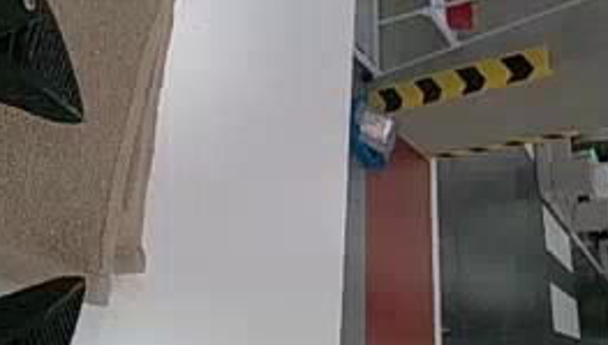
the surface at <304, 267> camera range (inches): 17.3
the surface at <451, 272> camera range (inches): 130.2
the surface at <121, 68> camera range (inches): 11.6
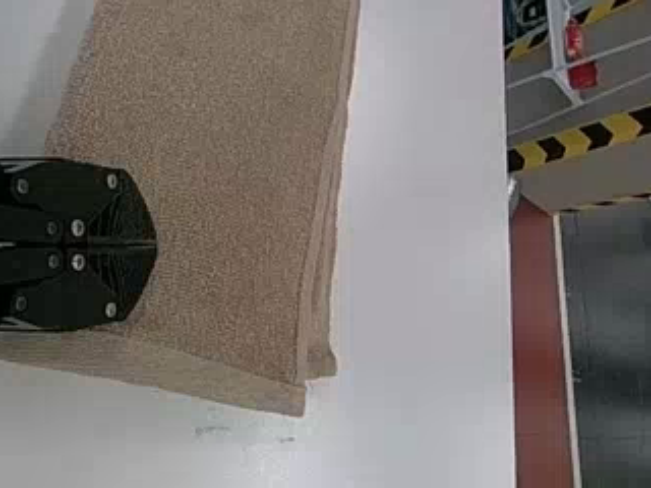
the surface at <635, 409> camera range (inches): 140.0
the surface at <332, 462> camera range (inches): 10.2
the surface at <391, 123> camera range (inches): 14.3
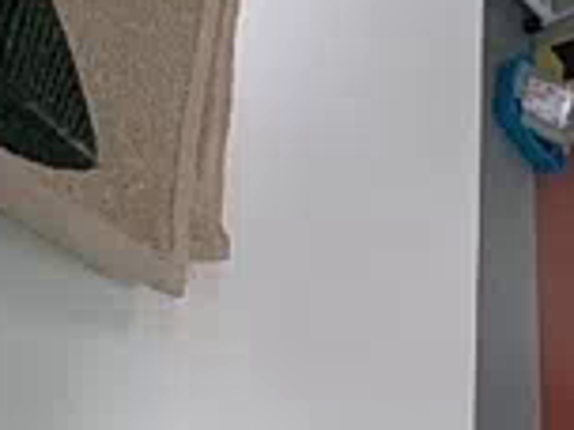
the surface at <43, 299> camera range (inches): 12.2
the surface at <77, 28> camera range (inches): 13.1
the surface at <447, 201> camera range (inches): 20.2
